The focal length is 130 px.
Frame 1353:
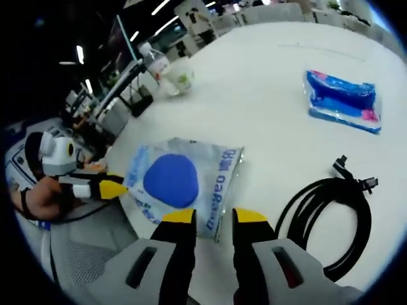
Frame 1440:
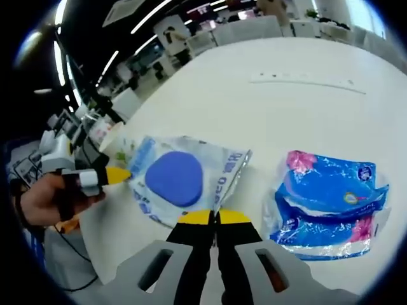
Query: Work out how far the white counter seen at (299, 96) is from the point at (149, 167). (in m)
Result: 0.280
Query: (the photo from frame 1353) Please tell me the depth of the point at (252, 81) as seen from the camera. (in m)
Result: 0.226
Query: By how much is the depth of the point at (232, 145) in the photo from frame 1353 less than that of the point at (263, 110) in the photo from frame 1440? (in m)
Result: 0.026
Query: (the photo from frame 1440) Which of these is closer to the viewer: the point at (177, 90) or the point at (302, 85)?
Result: point at (302, 85)
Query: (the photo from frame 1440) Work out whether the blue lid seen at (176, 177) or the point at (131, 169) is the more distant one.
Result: point at (131, 169)
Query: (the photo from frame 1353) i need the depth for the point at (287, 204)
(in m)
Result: 0.103
